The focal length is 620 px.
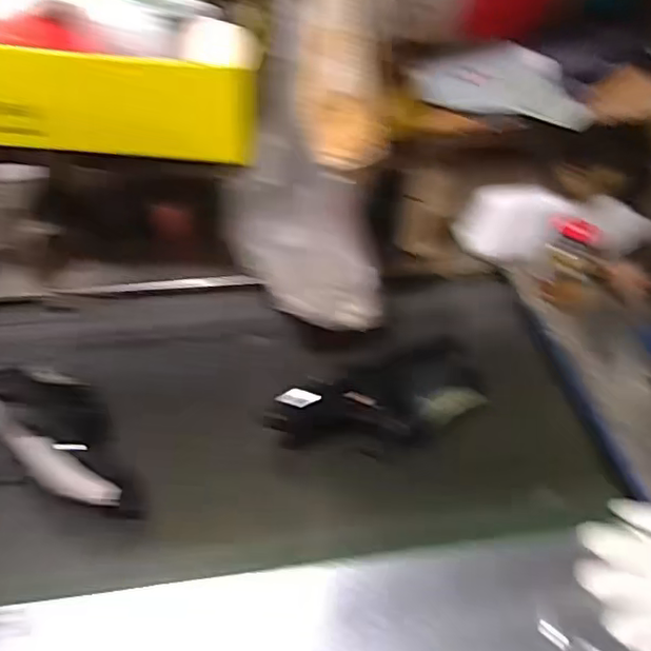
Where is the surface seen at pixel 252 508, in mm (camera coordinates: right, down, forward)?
(-91, 230, 793)

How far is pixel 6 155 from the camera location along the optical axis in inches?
30.30

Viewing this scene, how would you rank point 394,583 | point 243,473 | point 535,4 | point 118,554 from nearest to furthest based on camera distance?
1. point 394,583
2. point 118,554
3. point 243,473
4. point 535,4

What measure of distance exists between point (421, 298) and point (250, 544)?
1.349ft

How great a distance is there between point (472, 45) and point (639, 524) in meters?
0.647

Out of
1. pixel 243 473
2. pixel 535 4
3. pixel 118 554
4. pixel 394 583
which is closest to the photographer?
pixel 394 583

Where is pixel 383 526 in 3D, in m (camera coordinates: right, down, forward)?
(0.079, 0.268, 0.834)

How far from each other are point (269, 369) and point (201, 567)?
0.252 meters

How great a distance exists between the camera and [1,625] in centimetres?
55.2

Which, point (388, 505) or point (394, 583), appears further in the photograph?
point (388, 505)

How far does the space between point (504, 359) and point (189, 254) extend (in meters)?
0.655

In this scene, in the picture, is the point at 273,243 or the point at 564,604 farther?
the point at 273,243

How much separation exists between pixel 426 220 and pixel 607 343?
34.1cm

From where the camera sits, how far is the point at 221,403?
0.789 metres

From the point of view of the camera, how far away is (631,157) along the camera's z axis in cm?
95.6

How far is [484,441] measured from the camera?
847 millimetres

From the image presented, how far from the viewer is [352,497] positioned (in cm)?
83.4

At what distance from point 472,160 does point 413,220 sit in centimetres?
13.6

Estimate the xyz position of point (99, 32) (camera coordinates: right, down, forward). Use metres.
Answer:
(-0.265, -0.344, 0.727)

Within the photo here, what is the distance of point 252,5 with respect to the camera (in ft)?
2.339

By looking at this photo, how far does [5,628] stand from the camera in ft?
1.810

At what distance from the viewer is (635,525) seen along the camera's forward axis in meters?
0.631

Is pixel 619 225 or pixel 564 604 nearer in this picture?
pixel 564 604
